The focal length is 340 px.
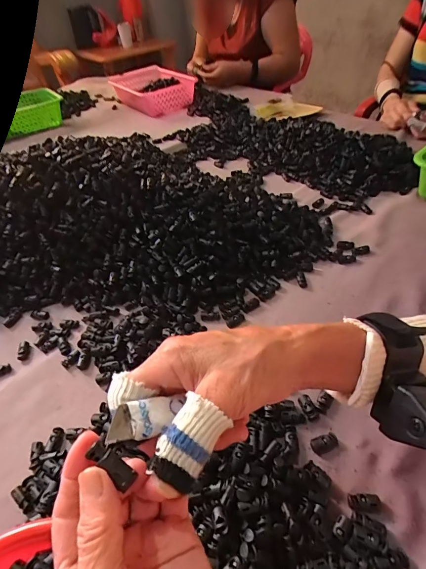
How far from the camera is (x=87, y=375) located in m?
0.443

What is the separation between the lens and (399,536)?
298 millimetres

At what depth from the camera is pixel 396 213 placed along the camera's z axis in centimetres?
63.6

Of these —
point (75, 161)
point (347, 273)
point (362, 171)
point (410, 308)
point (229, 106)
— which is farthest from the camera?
point (229, 106)

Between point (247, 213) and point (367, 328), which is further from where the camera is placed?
point (247, 213)

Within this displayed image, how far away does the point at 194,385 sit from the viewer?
19.2cm

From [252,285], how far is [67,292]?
0.293m

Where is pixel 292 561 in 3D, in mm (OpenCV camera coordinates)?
(66, 231, 281)

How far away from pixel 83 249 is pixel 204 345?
1.390ft

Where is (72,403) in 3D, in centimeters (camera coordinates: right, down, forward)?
(-17.6, 14.9, 42.0)

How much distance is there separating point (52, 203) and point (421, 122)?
87.2 cm

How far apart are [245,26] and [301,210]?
1037 millimetres

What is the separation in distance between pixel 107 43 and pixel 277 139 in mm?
2200

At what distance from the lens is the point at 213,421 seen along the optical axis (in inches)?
6.76

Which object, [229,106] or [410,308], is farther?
[229,106]

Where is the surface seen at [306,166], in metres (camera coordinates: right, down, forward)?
(0.210, -0.265, 0.759)

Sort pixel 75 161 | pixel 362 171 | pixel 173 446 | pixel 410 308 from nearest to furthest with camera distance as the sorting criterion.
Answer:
pixel 173 446, pixel 410 308, pixel 75 161, pixel 362 171

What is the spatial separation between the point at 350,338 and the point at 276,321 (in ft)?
0.877

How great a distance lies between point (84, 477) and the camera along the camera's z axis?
16.0 cm

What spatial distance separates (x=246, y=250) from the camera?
0.546m

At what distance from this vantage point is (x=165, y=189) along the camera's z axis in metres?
0.564

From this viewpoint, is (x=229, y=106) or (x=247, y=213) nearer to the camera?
(x=247, y=213)

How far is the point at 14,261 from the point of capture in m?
0.530
